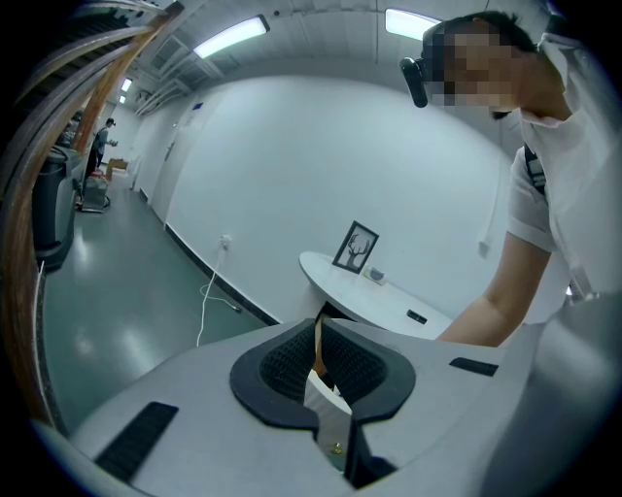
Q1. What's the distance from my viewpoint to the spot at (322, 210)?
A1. approximately 92.8 centimeters

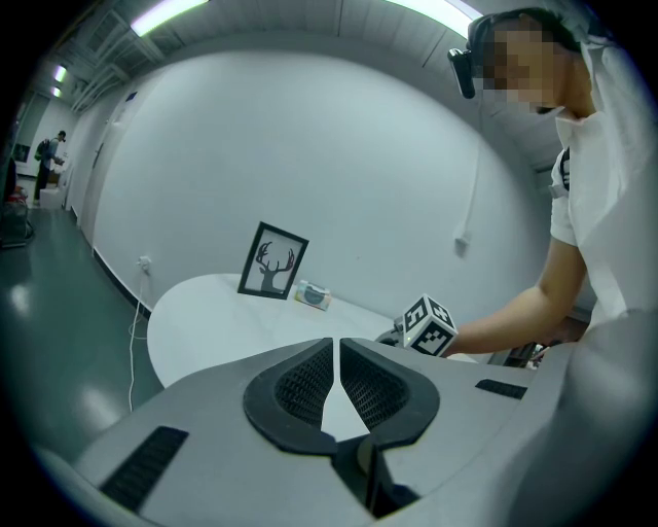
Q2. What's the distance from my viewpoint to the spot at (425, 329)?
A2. approximately 19.8 centimeters

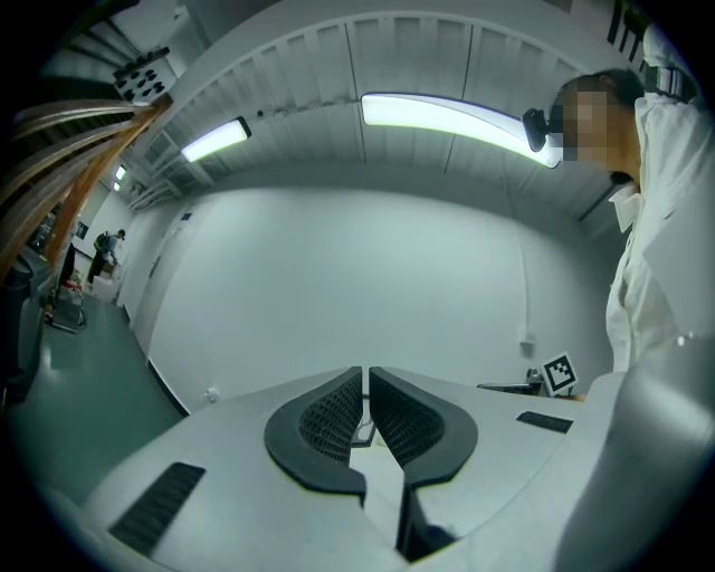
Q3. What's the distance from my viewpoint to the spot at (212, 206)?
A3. approximately 153.0 centimeters

